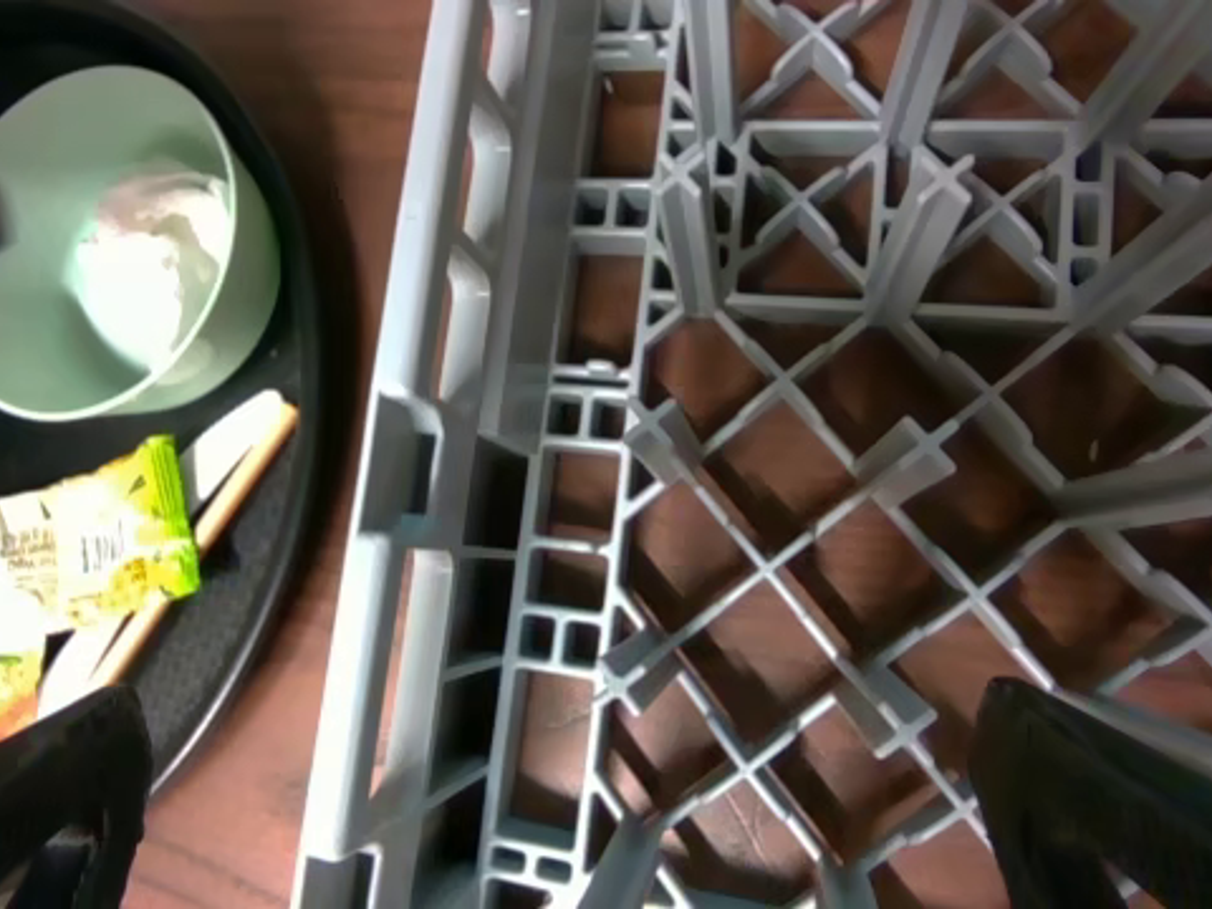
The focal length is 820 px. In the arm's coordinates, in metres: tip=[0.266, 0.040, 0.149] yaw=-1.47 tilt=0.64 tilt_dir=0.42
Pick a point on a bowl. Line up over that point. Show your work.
Bowl: pixel (112, 122)
Spot straight below the gripper: (637, 689)
Gap right in the picture ≈ -0.187 m
Gap up in the picture ≈ 0.179 m
Picture right, in the arm's axes = (cos(yaw), sin(yaw)) = (cos(-1.47), sin(-1.47)) = (0.101, -0.995)
Picture up, in the arm's axes = (-sin(yaw), cos(yaw)) = (0.995, 0.101)
Move = gap right × picture right + gap up × picture up = -0.187 × (0.101, -0.995) + 0.179 × (0.995, 0.101) = (0.159, 0.204) m
New position = tip + move = (0.266, 0.040) + (0.159, 0.204) = (0.425, 0.244) m
Length of the move = √(0.159² + 0.204²) = 0.259 m
Lined up already (within 0.02 m)? 0.259 ≥ 0.02, so no
